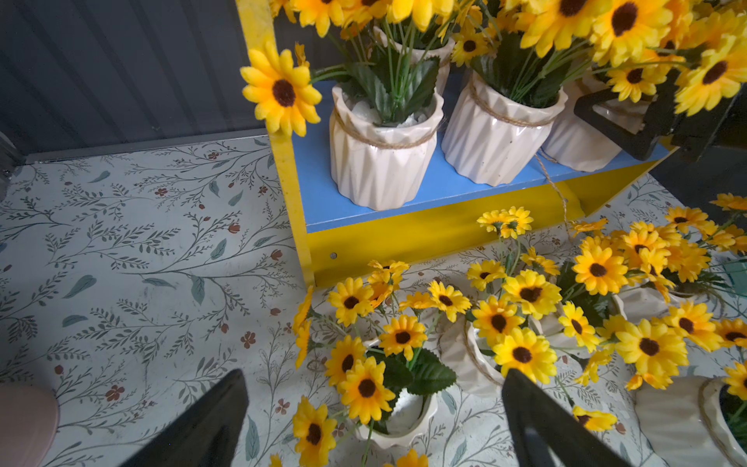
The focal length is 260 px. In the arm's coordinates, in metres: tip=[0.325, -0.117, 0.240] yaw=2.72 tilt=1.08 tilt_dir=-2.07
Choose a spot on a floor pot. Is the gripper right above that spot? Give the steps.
Floor pot: at (398, 421)
Spot straight below the gripper: (355, 403)
Gap right in the picture ~ 0.043 m
Gap up in the picture ~ -0.008 m
Picture right, in the arm's axes = (cos(yaw), sin(yaw)) = (cos(2.72), sin(2.72)) = (-0.912, 0.409)
Picture up, in the arm's axes = (-sin(yaw), cos(yaw)) = (-0.409, -0.912)
Move = gap right * picture right + gap up * picture up = 0.043 * (-0.912, 0.409) + (-0.008) * (-0.409, -0.912) = (-0.036, 0.025) m
Target = tip + move = (0.325, -0.117) + (-0.036, 0.025) = (0.289, -0.092) m
Length of the move = sqrt((-0.036)**2 + 0.025**2) = 0.044 m
Lined up (within 0.02 m)? 0.044 >= 0.02, so no
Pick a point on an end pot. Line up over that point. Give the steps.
End pot: at (375, 157)
Spot straight below the gripper: (355, 403)
Gap right in the picture ~ 0.005 m
Gap up in the picture ~ 0.139 m
Picture right, in the arm's axes = (cos(yaw), sin(yaw)) = (cos(2.72), sin(2.72)) = (-0.912, 0.409)
Picture up, in the arm's axes = (-sin(yaw), cos(yaw)) = (-0.409, -0.912)
Move = gap right * picture right + gap up * picture up = 0.005 * (-0.912, 0.409) + 0.139 * (-0.409, -0.912) = (-0.061, -0.125) m
Target = tip + move = (0.325, -0.117) + (-0.061, -0.125) = (0.264, -0.242) m
Length of the move = sqrt((-0.061)**2 + (-0.125)**2) = 0.139 m
Lined up before moving (within 0.02 m)? 0.139 >= 0.02, so no
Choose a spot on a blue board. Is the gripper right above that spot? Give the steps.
Blue board: at (323, 182)
Spot straight below the gripper: (355, 403)
Gap right in the picture ~ -0.037 m
Gap up in the picture ~ 0.166 m
Picture right, in the arm's axes = (cos(yaw), sin(yaw)) = (cos(2.72), sin(2.72)) = (-0.912, 0.409)
Picture up, in the arm's axes = (-sin(yaw), cos(yaw)) = (-0.409, -0.912)
Move = gap right * picture right + gap up * picture up = -0.037 * (-0.912, 0.409) + 0.166 * (-0.409, -0.912) = (-0.034, -0.167) m
Target = tip + move = (0.325, -0.117) + (-0.034, -0.167) = (0.291, -0.284) m
Length of the move = sqrt((-0.034)**2 + (-0.167)**2) = 0.170 m
Lined up (within 0.02 m)? 0.170 >= 0.02, so no
